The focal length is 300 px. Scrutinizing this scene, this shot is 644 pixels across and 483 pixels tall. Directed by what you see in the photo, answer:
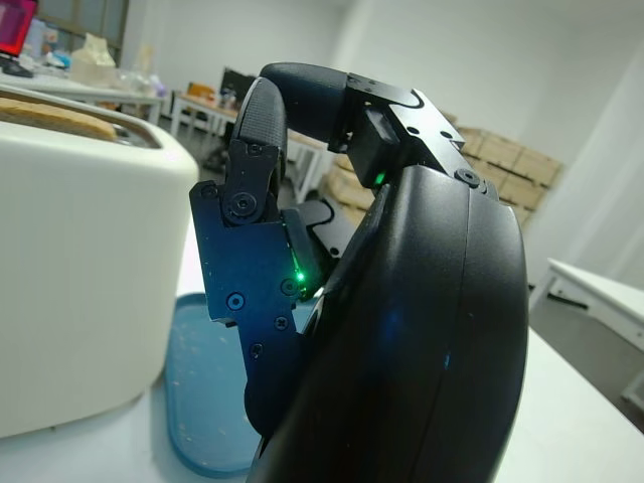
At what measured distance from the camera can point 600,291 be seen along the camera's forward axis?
109.2 centimetres

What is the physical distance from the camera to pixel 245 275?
7.5 centimetres

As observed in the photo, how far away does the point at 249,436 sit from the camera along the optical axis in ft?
0.680

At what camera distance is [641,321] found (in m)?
0.947

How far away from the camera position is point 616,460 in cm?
31.8

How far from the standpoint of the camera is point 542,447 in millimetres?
304

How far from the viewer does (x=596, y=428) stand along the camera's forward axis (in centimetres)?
35.7

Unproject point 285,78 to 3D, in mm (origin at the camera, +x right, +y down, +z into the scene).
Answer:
(-10, -55, 104)

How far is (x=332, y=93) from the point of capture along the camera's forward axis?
0.344 ft

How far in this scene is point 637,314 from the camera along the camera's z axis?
0.962m
